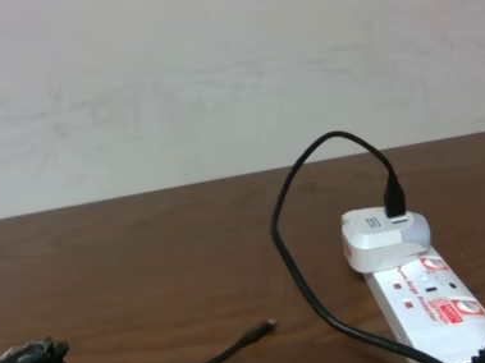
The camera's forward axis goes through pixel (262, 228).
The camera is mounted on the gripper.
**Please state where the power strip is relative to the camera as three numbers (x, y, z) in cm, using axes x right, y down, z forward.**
[12.1, 6.4, 28.1]

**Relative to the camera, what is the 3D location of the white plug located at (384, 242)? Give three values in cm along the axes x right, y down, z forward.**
[9.7, 1.1, 33.0]

